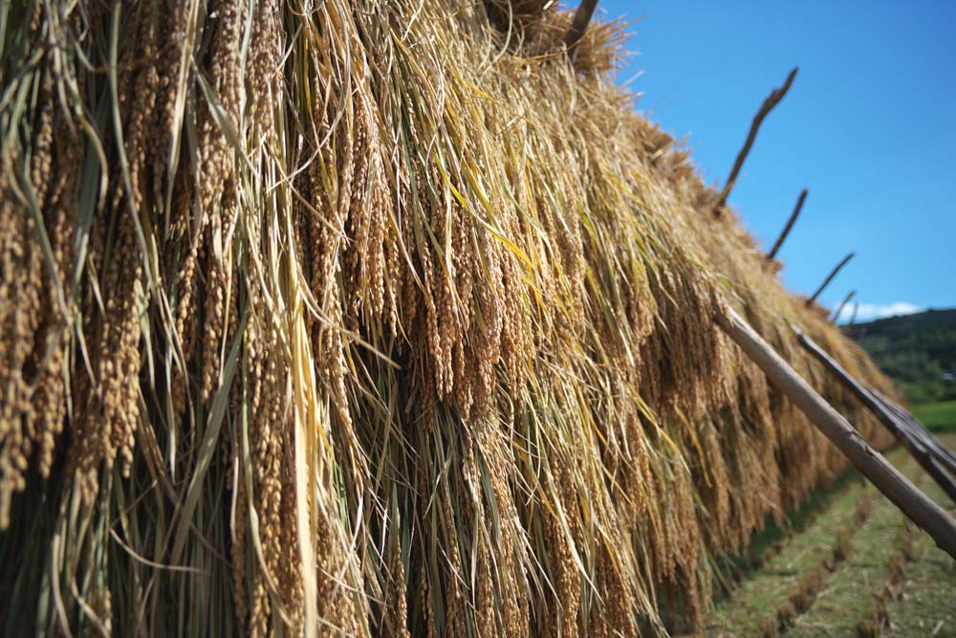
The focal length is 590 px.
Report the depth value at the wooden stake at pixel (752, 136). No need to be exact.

roughly 187 centimeters

